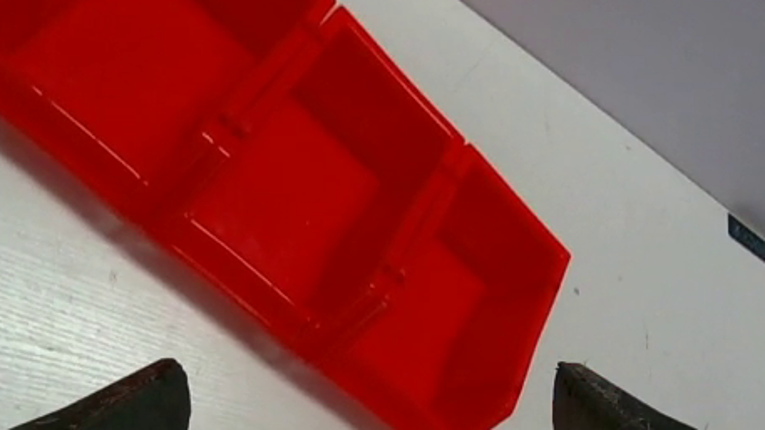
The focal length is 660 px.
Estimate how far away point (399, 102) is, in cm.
43.1
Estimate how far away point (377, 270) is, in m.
0.381
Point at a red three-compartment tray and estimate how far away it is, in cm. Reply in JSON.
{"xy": [153, 37], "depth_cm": 40.7}
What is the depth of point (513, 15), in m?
0.599
